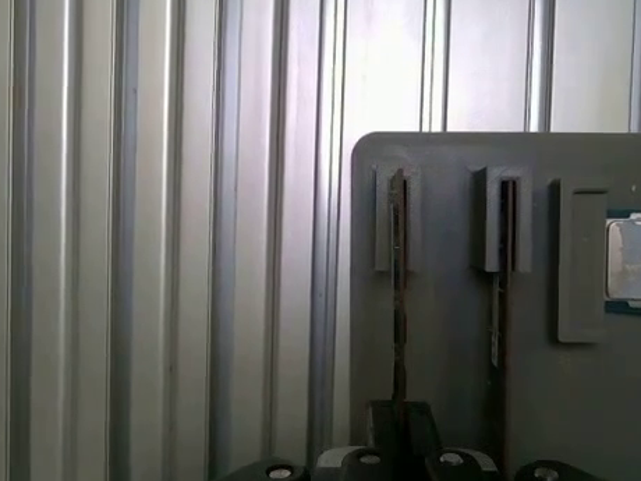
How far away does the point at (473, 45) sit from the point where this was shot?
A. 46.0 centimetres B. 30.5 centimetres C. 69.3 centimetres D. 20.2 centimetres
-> D
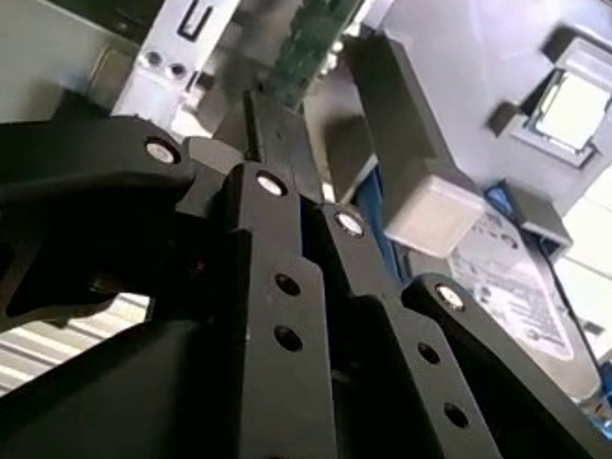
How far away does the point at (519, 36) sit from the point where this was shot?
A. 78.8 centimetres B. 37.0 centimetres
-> B
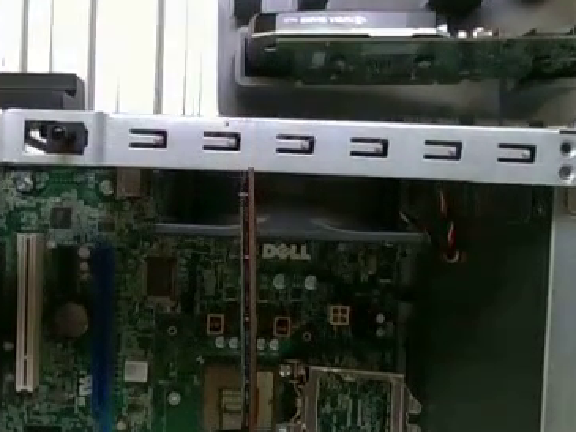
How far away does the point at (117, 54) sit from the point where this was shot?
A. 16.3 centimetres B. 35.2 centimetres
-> B
